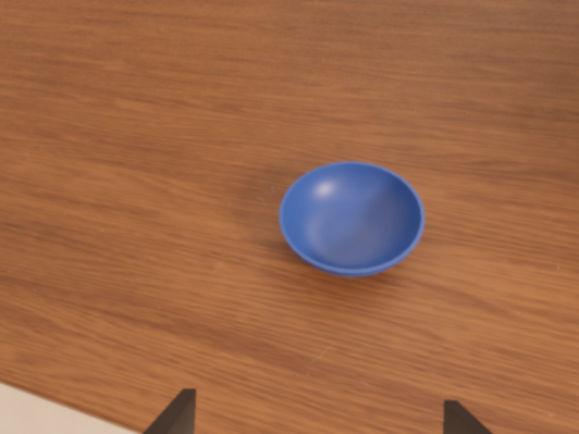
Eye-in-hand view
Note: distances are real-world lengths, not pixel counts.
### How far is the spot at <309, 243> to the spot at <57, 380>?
21.2 centimeters

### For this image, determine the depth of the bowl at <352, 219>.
35.3 centimeters

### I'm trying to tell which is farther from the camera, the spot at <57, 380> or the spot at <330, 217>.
the spot at <330, 217>

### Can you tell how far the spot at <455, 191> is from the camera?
36.7 centimeters

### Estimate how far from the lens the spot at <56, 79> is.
55.8 centimeters

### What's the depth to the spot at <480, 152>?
39.6 centimeters

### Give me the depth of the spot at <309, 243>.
33.7 centimeters

